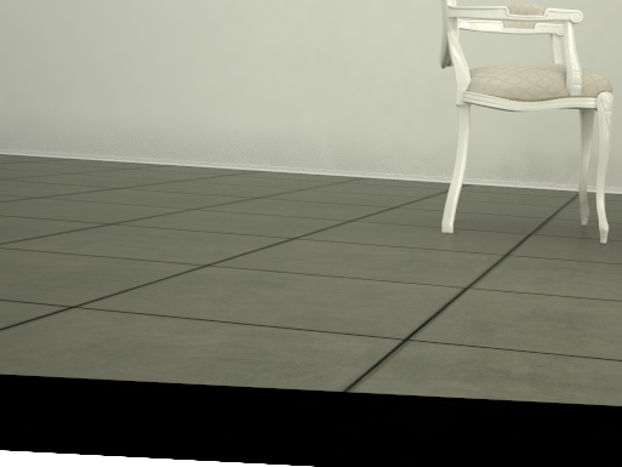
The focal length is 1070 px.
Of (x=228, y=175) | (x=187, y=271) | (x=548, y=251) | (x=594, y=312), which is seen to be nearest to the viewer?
(x=594, y=312)

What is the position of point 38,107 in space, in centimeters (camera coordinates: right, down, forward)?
(-168, -78, 677)

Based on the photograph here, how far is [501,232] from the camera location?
140 inches

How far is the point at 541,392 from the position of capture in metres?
1.53

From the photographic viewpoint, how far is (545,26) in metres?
3.80

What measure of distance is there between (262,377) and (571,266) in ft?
4.76

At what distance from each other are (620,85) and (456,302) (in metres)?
3.83

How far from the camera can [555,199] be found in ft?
16.7

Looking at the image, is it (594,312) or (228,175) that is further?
(228,175)

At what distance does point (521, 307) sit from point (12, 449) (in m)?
1.04

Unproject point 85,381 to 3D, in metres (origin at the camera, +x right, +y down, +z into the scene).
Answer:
(-0.38, 0.24, 1.93)

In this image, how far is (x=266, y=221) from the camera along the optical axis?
360 centimetres

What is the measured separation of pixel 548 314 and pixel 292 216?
1776mm

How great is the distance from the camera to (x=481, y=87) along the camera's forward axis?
3.39m

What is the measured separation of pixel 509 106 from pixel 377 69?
278 centimetres

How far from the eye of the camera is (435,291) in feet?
7.66

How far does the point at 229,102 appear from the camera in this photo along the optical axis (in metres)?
6.38

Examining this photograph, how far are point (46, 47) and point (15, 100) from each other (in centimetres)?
38

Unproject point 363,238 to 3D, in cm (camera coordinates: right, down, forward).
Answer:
(16, 1, 324)

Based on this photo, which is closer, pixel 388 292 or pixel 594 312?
pixel 594 312

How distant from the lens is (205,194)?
4.54 metres

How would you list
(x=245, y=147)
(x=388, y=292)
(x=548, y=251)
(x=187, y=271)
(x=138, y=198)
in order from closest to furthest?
(x=388, y=292) < (x=187, y=271) < (x=548, y=251) < (x=138, y=198) < (x=245, y=147)
